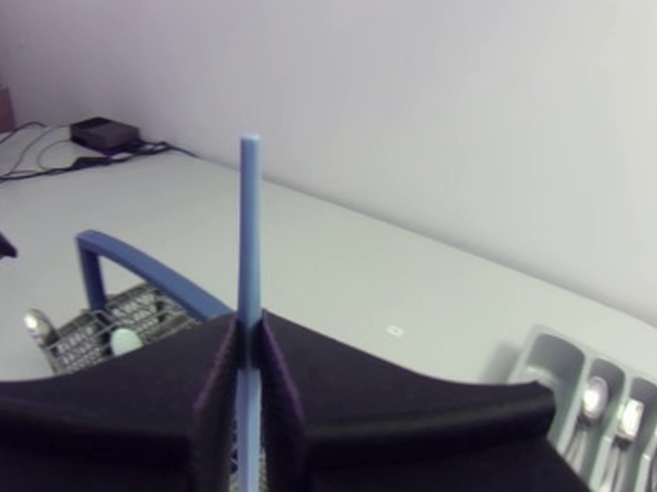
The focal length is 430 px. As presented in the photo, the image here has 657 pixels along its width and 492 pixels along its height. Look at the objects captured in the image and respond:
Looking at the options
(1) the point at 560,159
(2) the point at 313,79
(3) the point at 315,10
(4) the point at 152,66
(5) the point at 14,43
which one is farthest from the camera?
(5) the point at 14,43

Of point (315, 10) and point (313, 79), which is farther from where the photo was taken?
point (313, 79)

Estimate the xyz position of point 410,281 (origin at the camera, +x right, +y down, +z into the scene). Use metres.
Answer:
(0.129, 0.056, 0.656)

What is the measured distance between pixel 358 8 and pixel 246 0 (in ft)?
0.861

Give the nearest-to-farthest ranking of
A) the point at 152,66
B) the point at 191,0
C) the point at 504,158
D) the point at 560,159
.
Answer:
the point at 560,159, the point at 504,158, the point at 191,0, the point at 152,66

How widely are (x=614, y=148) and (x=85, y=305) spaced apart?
32.40 inches

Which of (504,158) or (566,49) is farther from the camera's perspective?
(504,158)

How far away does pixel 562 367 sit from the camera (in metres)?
0.475

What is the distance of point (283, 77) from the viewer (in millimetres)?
811

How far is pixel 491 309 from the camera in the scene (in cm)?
60.8

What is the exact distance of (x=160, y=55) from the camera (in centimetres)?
96.6

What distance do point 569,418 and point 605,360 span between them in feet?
0.381

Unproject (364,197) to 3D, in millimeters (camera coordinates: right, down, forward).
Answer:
(71, -95, 836)

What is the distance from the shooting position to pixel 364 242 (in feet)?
2.451

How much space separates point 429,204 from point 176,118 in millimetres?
688

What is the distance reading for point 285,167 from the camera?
90.8 cm

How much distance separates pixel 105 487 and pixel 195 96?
3.445 ft

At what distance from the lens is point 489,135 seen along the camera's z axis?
0.650 metres

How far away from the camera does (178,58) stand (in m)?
0.939

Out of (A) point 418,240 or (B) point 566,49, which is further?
(A) point 418,240

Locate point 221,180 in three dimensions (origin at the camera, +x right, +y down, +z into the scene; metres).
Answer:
(-0.237, -0.146, 0.922)

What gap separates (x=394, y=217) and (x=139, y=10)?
2.806ft

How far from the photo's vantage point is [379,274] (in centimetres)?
66.6
